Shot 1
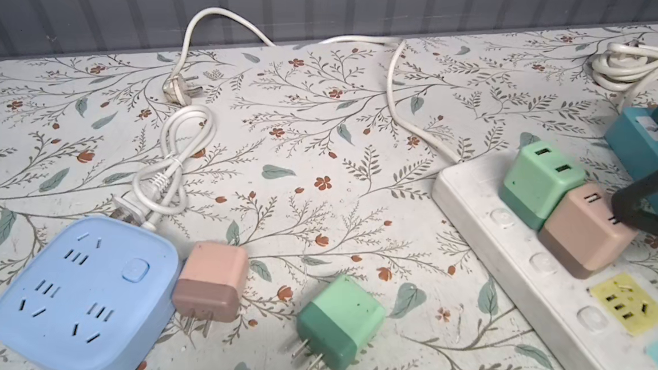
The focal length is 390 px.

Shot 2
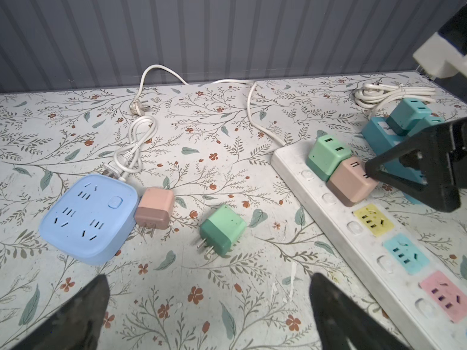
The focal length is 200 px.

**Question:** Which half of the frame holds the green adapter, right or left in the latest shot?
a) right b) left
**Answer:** a) right

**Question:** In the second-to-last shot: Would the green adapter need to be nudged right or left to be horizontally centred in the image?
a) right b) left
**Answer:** b) left

